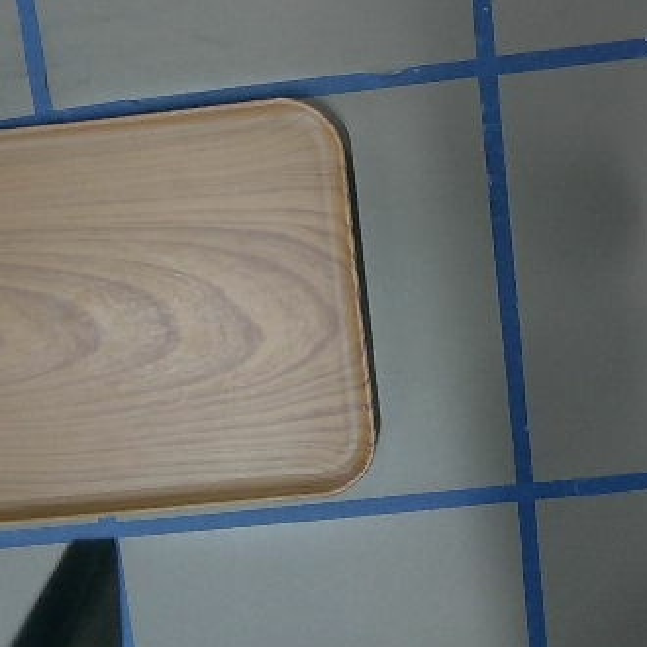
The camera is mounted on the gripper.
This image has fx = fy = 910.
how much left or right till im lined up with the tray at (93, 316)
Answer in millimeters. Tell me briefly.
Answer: Just about 143 millimeters to the left.
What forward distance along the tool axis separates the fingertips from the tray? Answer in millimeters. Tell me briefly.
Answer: Around 353 millimeters forward.
